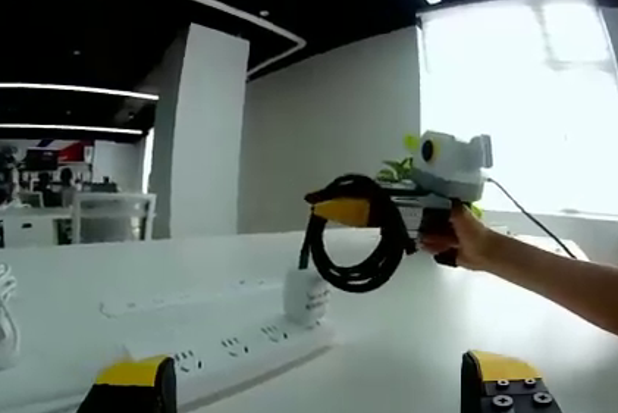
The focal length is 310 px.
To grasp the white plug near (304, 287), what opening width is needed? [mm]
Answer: 43 mm
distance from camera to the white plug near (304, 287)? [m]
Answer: 0.29 m
